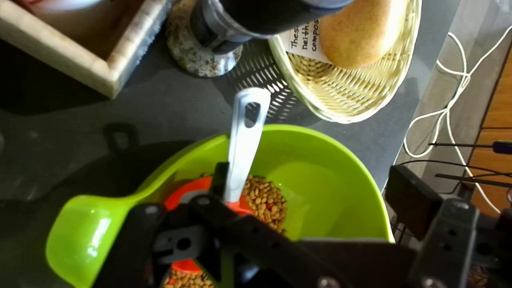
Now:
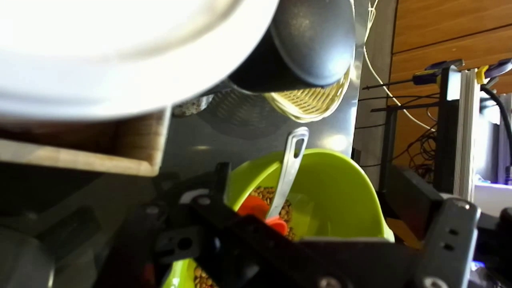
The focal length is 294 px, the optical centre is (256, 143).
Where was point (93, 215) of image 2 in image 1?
[73, 138]
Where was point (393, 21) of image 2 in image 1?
[490, 94]
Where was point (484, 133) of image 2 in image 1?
out of view
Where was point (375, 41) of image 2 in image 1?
[463, 110]
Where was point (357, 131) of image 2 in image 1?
hidden
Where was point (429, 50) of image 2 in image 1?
out of view
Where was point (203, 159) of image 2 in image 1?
[205, 127]
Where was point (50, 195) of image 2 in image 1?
[40, 102]
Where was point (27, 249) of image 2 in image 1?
out of view
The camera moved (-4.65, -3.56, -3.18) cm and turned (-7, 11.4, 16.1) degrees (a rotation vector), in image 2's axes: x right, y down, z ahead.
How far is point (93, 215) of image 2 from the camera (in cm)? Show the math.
Same point in image 1: (73, 138)
Lens distortion: small
Without the rotation = (73, 138) rotated by (7, -11.4, -16.1) degrees = (-18, 167)
Shift in x = -18 − 93 = -111 px
Pixels from centre = -18 − 256 = -274 px
Depth = (focal length × move right − pixels from centre × move ahead) ÷ shift = (294 × (-4.65) − (-274) × (-3.18)) ÷ (-111) = (-1367.1 − 871.32) ÷ (-111) = -2238.42 ÷ (-111) = 20.2 cm
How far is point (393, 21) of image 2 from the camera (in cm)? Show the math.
Same point in image 1: (490, 94)
Lens distortion: small
Without the rotation = (490, 94) rotated by (7, -11.4, -16.1) degrees = (389, 14)
Shift in y = 14 − 21 = -7 px, too small to triangulate
Estimated depth ≈ 214.1 cm
